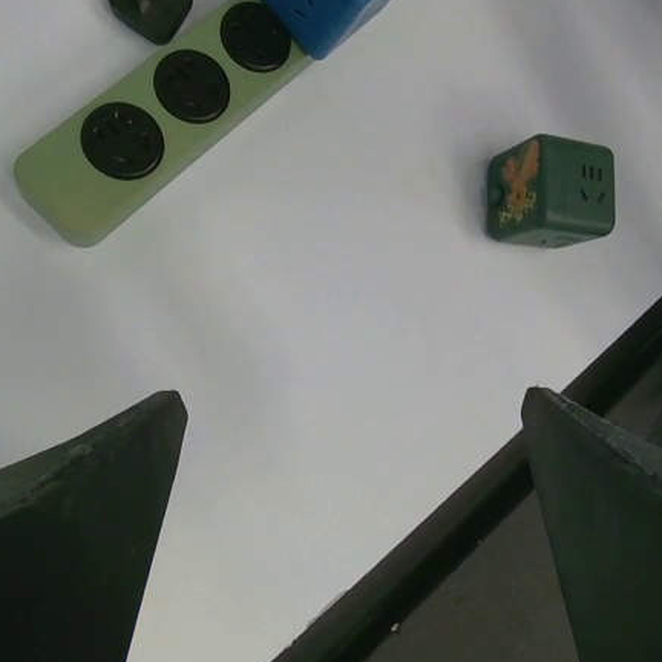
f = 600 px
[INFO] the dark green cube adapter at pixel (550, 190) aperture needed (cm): 8
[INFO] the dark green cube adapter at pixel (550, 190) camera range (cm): 34
